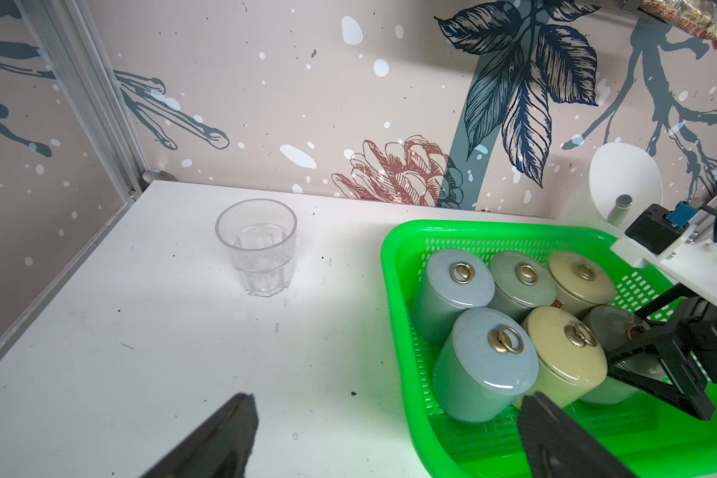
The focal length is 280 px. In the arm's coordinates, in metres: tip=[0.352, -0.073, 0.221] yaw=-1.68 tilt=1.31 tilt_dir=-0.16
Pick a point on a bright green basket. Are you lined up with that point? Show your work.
Bright green basket: at (490, 461)
Spot straight below the gripper: below the picture
Offset right in the picture ≈ 0.136 m
Offset up in the picture ≈ 0.032 m
Picture right, in the arm's axes = (cos(yaw), sin(yaw)) = (cos(-1.68), sin(-1.68)) = (-0.109, -0.994)
Picture up, in the arm's axes = (-sin(yaw), cos(yaw)) = (0.994, -0.109)
Move = offset right × picture right + offset up × picture up = 0.136 × (-0.109, -0.994) + 0.032 × (0.994, -0.109) = (0.017, -0.139) m
Target = tip + move = (0.352, -0.073) + (0.017, -0.139) = (0.369, -0.212) m
Length of the move = √(0.017² + (-0.139)²) = 0.140 m
Lined up (within 0.02 m)? 0.140 ≥ 0.02, so no
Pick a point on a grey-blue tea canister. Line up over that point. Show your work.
Grey-blue tea canister: at (487, 361)
Spot straight below the gripper: below the picture
Offset right in the picture ≈ 0.098 m
Offset up in the picture ≈ 0.071 m
Picture right, in the arm's axes = (cos(yaw), sin(yaw)) = (cos(-1.68), sin(-1.68)) = (-0.109, -0.994)
Picture up, in the arm's axes = (-sin(yaw), cos(yaw)) = (0.994, -0.109)
Move = offset right × picture right + offset up × picture up = 0.098 × (-0.109, -0.994) + 0.071 × (0.994, -0.109) = (0.060, -0.105) m
Target = tip + move = (0.352, -0.073) + (0.060, -0.105) = (0.412, -0.178) m
Length of the move = √(0.060² + (-0.105)²) = 0.121 m
Lined up already (within 0.02 m)? 0.121 ≥ 0.02, so no
